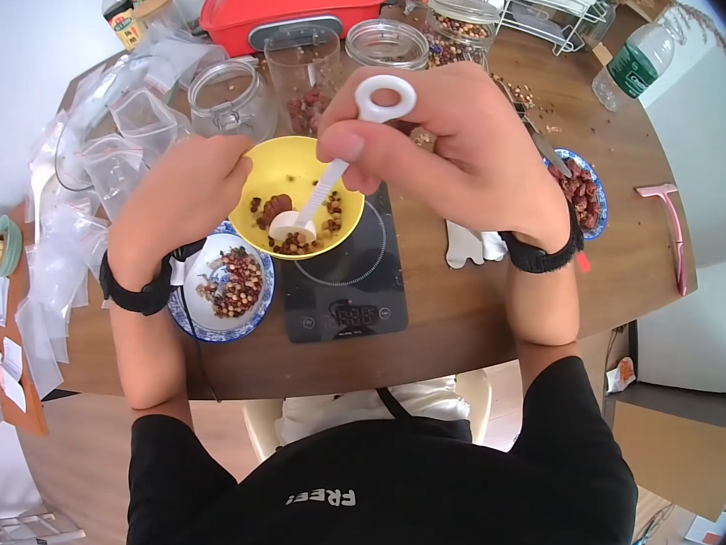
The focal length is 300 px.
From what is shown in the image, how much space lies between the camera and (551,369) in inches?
10.43

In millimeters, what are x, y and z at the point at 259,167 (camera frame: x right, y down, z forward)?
(-101, -106, 275)

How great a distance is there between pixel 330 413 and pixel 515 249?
1.266 feet

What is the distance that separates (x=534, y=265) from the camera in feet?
0.603

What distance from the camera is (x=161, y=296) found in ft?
0.648

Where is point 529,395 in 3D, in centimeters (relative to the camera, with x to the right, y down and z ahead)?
(18.7, 13.2, 27.6)

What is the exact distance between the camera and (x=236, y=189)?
0.208 m

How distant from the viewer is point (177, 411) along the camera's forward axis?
266mm

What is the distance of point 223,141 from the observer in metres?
0.186

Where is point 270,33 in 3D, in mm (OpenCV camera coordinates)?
(-136, -384, 352)

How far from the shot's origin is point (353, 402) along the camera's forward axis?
46.5 centimetres

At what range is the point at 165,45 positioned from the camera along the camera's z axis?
0.331m

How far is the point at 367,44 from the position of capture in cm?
33.6

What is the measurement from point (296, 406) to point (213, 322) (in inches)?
9.20
